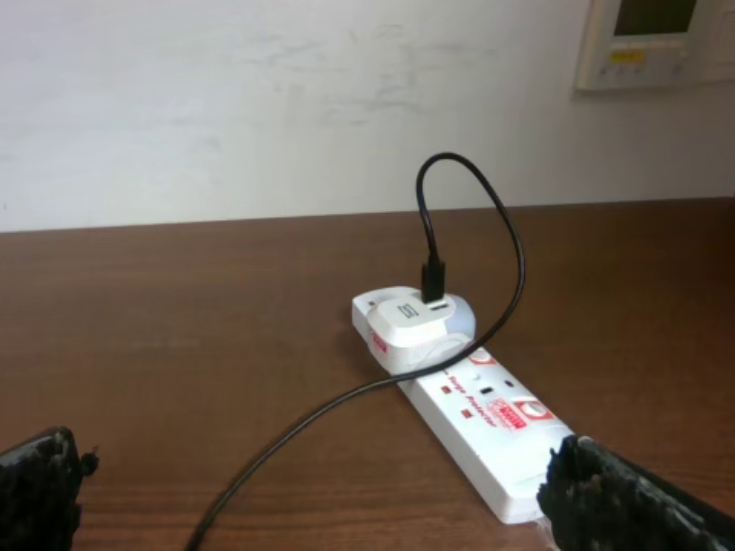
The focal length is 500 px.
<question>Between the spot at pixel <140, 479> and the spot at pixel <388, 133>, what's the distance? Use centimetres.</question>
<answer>44.5 cm.</answer>
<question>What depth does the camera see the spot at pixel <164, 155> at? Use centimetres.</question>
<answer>56.0 cm.</answer>
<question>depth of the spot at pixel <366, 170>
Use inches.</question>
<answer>23.7 in.</answer>
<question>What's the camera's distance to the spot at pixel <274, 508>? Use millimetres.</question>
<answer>270 mm.</answer>
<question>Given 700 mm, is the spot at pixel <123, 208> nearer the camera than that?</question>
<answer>Yes.</answer>
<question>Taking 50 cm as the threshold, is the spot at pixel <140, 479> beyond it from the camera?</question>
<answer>No.</answer>
